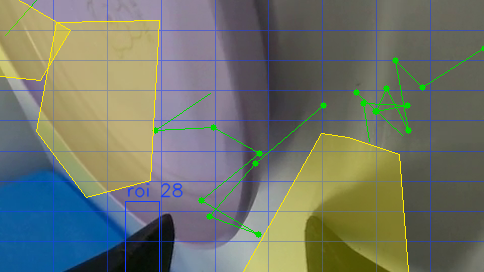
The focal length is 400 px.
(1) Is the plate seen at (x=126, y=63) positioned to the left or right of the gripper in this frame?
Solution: left
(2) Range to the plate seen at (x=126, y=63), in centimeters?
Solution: 17.7 cm
